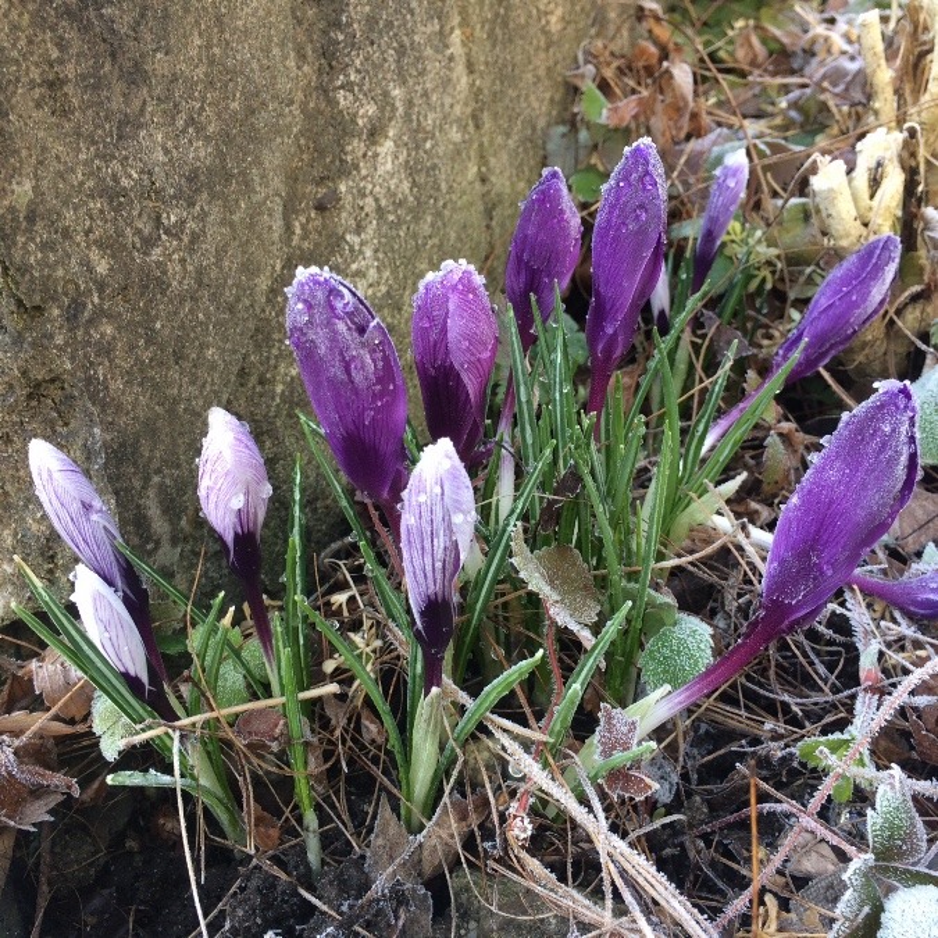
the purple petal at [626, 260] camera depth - 32.7 cm
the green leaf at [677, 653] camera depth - 32.5 cm
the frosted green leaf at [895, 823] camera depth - 29.9 cm
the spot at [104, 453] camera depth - 34.3 cm
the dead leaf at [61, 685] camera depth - 33.6 cm
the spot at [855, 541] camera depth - 29.6 cm
